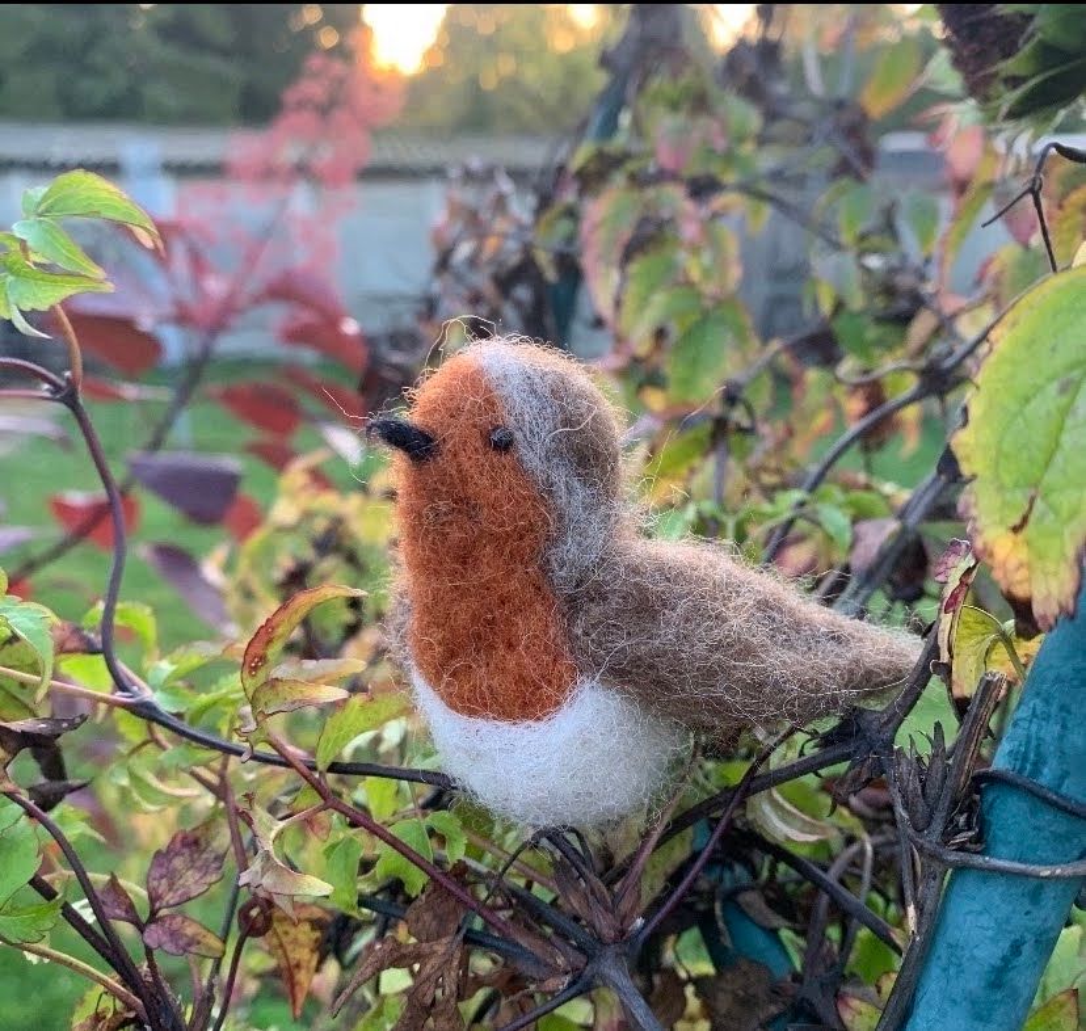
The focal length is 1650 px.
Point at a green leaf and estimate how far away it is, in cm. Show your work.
Location: (92, 201)
Opposite edges: (46, 189), (154, 223)
Size in pixels = √((154 − 46)² + (223 − 189)²) = 113 px
True size ≈ 1.8 cm
Distance from the camera = focal length × true size ÷ size in pixels = 1650 × 1.8 ÷ 113 = 26.3 cm
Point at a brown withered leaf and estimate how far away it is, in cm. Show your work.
Location: (952, 590)
Opposite edges: (943, 661), (960, 541)
Size in pixels = √((960 − 943)² + (661 − 541)²) = 121 px
True size ≈ 1.8 cm
Distance from the camera = focal length × true size ÷ size in pixels = 1650 × 1.8 ÷ 121 = 24.5 cm
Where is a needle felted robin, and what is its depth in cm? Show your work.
Location: (581, 604)
Opposite edges: (377, 419), (731, 729)
Size in pixels = √((731 − 377)² + (729 − 419)²) = 471 px
True size ≈ 7.5 cm
Distance from the camera = focal length × true size ÷ size in pixels = 1650 × 7.5 ÷ 471 = 26.3 cm
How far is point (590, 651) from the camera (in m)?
0.262
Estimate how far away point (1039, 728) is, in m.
0.225
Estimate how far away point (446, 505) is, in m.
0.264
